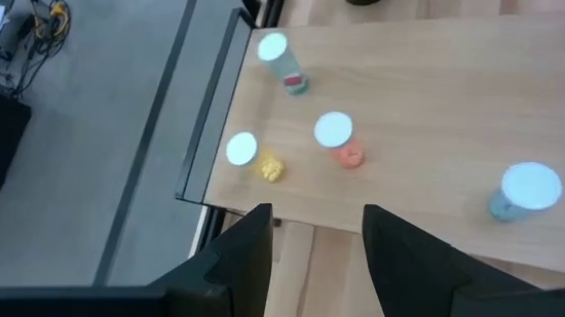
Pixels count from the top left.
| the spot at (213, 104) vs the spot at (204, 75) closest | spot at (213, 104) |
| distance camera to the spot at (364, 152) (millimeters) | 276 |
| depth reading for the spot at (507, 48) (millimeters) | 259 |
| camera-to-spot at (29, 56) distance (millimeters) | 2498 |
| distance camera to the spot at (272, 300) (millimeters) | 415 |
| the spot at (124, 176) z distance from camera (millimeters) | 1772 |
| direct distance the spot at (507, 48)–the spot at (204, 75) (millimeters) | 1666 |
